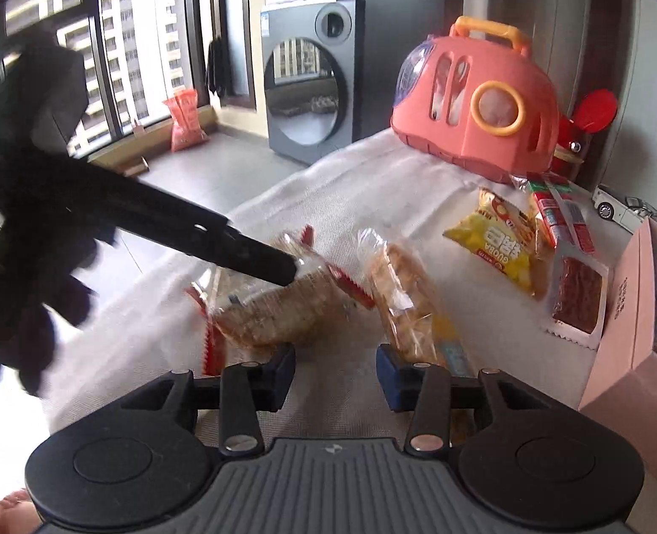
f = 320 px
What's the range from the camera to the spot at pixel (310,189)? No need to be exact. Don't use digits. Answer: Thirty-one centimetres.
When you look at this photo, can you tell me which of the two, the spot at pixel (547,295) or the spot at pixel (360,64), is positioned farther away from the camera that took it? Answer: The spot at pixel (360,64).
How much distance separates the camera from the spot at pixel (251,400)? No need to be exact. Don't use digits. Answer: Seven centimetres.
